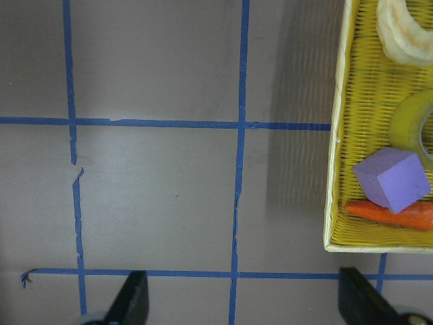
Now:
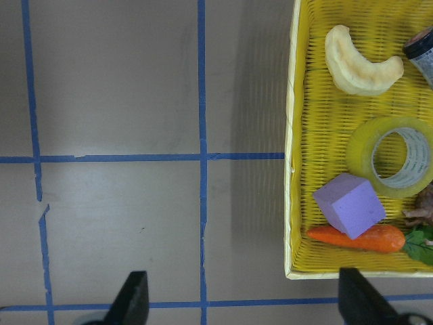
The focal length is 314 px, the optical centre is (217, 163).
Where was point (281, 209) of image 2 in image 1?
[318, 182]
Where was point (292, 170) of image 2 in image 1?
[338, 140]
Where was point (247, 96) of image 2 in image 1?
[291, 63]
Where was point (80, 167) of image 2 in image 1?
[116, 131]
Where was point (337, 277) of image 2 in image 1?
[376, 251]
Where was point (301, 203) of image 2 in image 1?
[340, 176]
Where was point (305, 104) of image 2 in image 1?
[350, 73]
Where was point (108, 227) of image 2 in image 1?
[142, 193]
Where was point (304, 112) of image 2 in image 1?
[349, 82]
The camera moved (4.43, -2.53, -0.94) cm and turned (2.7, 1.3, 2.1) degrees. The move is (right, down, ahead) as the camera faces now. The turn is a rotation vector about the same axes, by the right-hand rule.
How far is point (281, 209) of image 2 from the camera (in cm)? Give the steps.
Same point in image 1: (318, 182)
Lens distortion: small
With the camera's turn undone = (318, 182) rotated by (-2.7, -1.3, -2.1) degrees = (311, 193)
Disparity in x = 311 - 281 = 30 px
Pixels from centre = 311 - 217 = 94 px
Depth = (focal length * move right - pixels from centre * move ahead) / disparity = (314 * 4.43 - 94 * (-0.94)) / 30 = (1391.02 - (-88.36)) / 30 = 1479.38 / 30 = 49.3 cm
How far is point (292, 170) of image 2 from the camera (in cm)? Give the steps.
Same point in image 1: (338, 140)
Lens distortion: small
With the camera's turn undone = (338, 140) rotated by (-2.7, -1.3, -2.1) degrees = (329, 151)
Disparity in x = 329 - 292 = 37 px
Pixels from centre = 329 - 217 = 112 px
Depth = (focal length * move right - pixels from centre * move ahead) / disparity = (314 * 4.43 - 112 * (-0.94)) / 37 = (1391.02 - (-105.28)) / 37 = 1496.3 / 37 = 40.4 cm
